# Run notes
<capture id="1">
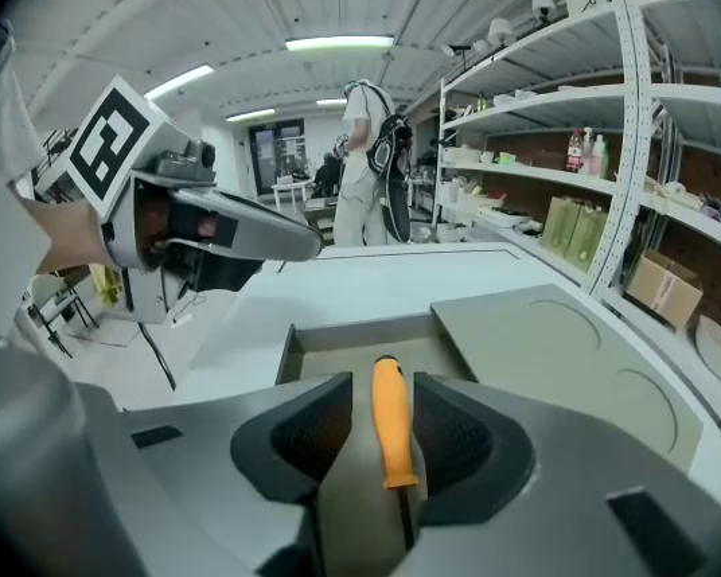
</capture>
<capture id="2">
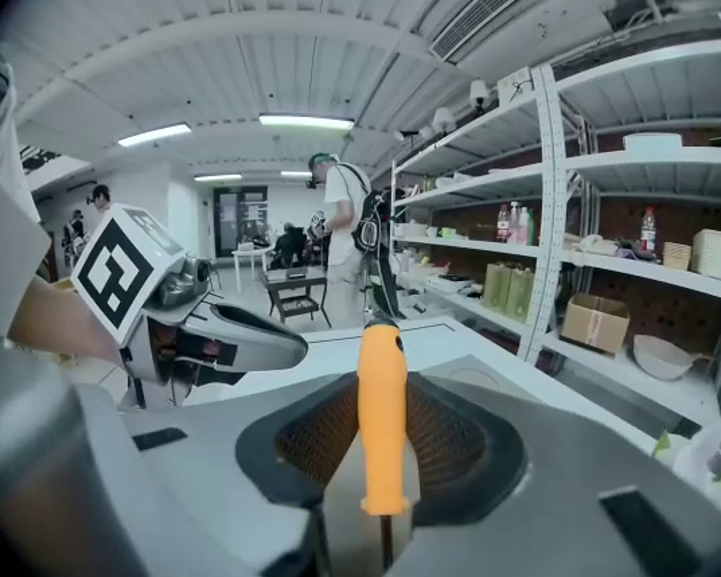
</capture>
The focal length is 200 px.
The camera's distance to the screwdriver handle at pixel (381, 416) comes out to 3.6 inches.
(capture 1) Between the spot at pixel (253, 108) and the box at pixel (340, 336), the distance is 240.0 inches.
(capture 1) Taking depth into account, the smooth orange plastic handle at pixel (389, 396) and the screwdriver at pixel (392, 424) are 0.8 inches apart.
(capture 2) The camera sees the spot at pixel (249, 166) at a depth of 168.2 inches.
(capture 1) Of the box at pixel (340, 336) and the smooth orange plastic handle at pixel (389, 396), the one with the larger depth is the box.
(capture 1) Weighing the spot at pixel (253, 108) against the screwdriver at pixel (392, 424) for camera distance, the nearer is the screwdriver at pixel (392, 424).
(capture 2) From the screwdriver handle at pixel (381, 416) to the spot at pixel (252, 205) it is 244.2 inches.
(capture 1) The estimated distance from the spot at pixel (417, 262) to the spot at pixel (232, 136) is 249.2 inches.
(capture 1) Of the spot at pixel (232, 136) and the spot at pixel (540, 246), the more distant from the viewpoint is the spot at pixel (232, 136).
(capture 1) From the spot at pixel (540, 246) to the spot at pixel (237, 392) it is 52.7 inches.
